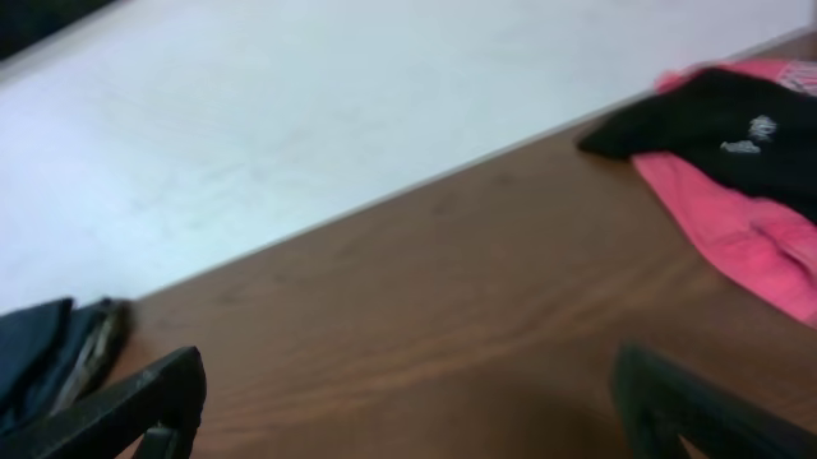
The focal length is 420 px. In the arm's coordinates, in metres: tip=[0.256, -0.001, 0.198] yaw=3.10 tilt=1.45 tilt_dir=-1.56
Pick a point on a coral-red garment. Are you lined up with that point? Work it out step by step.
Coral-red garment: at (753, 236)
Where the gripper would land if it went straight down: below the picture
Offset right in the picture ≈ 0.205 m
Offset up in the picture ≈ 0.201 m
Picture right, in the arm's axes = (cos(yaw), sin(yaw)) = (cos(3.10), sin(3.10)) = (-0.999, 0.042)
Picture up, in the arm's axes = (-sin(yaw), cos(yaw)) = (-0.042, -0.999)
Move = offset right × picture right + offset up × picture up = 0.205 × (-0.999, 0.042) + 0.201 × (-0.042, -0.999) = (-0.213, -0.192) m
Target = tip + move = (0.256, -0.001) + (-0.213, -0.192) = (0.043, -0.193) m
Distance to move = √((-0.213)² + (-0.192)²) = 0.287 m
Lined up (within 0.02 m)? 0.287 ≥ 0.02, so no
